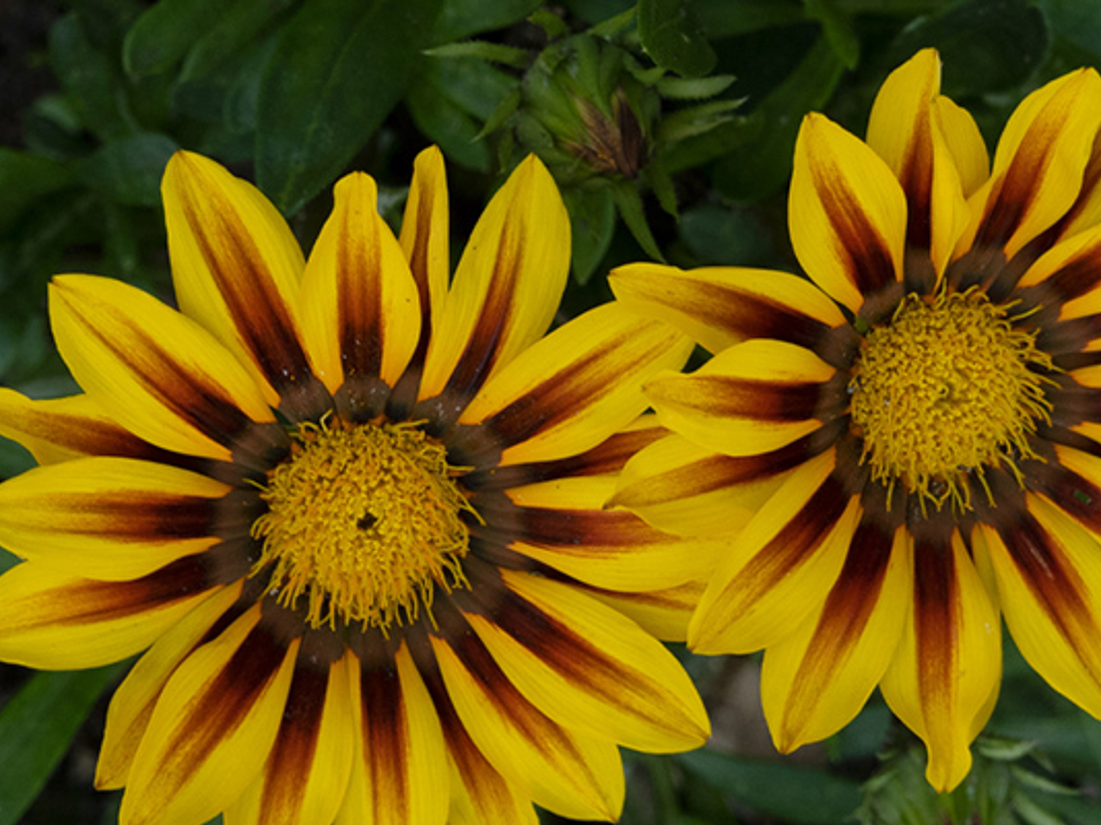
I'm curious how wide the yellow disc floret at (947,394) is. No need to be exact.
Roughly 2 centimeters

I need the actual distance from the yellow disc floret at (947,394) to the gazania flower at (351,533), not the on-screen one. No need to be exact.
Roughly 6 centimeters

